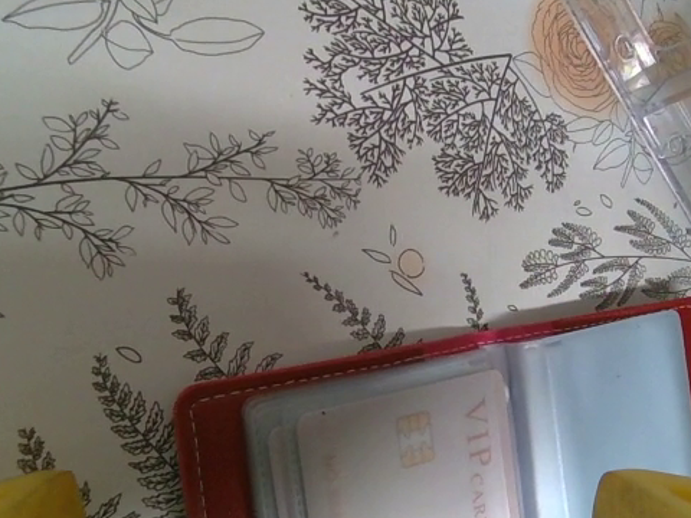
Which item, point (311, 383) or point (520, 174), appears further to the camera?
point (520, 174)

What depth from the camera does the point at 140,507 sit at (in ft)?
0.356

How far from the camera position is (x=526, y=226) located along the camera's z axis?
0.511ft

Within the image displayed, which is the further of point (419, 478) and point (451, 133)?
point (451, 133)

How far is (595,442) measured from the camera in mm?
145

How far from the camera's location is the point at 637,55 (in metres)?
0.181

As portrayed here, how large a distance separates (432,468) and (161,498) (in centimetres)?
5.8

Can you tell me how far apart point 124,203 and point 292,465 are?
0.062 metres

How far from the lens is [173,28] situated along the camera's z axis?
0.120 m

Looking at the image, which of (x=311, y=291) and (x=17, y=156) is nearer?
(x=17, y=156)

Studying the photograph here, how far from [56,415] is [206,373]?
0.029m

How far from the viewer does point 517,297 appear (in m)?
0.152

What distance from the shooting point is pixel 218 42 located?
124 millimetres

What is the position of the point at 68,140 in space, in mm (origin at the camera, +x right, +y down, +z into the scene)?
(-54, -23, 110)

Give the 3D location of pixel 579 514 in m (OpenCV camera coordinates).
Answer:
(0.061, 0.067, 0.143)

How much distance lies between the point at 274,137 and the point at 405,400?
65 mm

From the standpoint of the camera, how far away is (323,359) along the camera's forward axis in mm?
127

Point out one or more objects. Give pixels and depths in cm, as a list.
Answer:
- holder (459, 502): 12.6 cm
